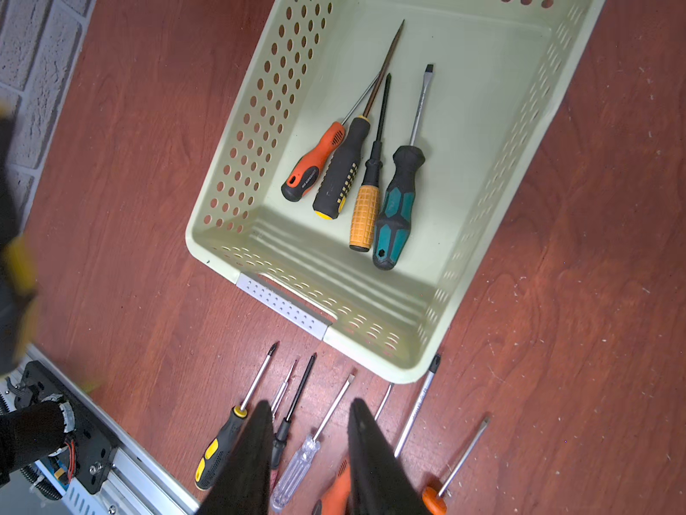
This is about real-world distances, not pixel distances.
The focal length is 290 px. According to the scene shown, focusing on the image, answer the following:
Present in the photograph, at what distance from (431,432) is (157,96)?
476 mm

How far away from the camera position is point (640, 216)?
233 millimetres

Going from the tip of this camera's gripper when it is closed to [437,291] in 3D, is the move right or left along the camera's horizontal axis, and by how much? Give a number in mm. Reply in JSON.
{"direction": "right", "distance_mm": 88}

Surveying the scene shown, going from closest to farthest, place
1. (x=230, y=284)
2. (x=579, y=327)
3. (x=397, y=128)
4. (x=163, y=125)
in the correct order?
(x=579, y=327) < (x=397, y=128) < (x=230, y=284) < (x=163, y=125)

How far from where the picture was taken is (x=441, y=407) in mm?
255

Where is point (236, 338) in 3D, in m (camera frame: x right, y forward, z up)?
(-0.118, 0.307, -0.083)

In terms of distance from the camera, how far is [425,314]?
256 millimetres

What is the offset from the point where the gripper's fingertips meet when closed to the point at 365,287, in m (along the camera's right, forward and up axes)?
(0.028, 0.180, 0.024)

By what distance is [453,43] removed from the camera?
0.877 ft

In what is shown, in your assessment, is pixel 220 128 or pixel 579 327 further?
pixel 220 128

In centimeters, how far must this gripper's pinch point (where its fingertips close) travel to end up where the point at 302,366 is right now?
20.2

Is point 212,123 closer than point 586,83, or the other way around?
point 586,83

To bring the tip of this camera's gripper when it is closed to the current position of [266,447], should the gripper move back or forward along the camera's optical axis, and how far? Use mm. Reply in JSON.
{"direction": "back", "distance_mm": 18}

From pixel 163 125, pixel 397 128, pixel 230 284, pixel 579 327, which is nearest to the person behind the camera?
pixel 579 327

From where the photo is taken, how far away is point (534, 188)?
0.814 ft

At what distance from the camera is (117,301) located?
355mm

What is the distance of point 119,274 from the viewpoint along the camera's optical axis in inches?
14.03

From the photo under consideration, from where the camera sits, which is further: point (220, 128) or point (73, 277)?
point (73, 277)

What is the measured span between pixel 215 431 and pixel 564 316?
34.7 centimetres

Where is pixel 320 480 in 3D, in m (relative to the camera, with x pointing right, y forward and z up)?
(-0.023, 0.277, -0.198)

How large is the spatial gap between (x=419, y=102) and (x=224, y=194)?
0.634 feet

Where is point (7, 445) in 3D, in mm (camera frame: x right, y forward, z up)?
(-368, 282, -192)

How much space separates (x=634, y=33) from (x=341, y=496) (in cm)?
41.6

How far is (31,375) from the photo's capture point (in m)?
0.376

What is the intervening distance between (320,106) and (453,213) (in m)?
0.167

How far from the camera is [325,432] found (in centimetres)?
27.8

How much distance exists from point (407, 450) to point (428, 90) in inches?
11.83
